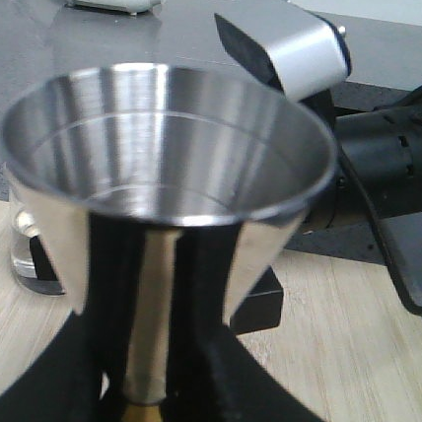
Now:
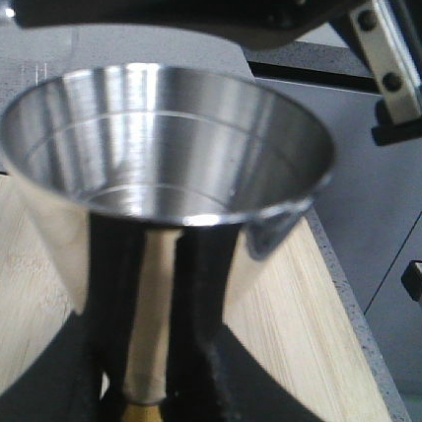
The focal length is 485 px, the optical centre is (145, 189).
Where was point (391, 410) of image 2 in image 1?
out of view
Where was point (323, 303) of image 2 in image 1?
out of view
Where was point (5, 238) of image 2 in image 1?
hidden
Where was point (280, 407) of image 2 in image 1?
on the gripper
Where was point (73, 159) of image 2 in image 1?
moved
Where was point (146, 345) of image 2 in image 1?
on the gripper
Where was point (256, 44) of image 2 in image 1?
moved
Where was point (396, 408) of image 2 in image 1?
out of view
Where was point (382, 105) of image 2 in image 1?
moved
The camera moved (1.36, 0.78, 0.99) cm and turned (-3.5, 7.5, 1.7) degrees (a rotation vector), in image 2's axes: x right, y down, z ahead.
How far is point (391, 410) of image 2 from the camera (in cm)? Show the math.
Match in image 1: out of view, so can't triangulate
Estimated depth ≈ 19.7 cm
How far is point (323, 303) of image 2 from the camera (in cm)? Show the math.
Match in image 1: out of view, so can't triangulate
Estimated depth ≈ 23.0 cm
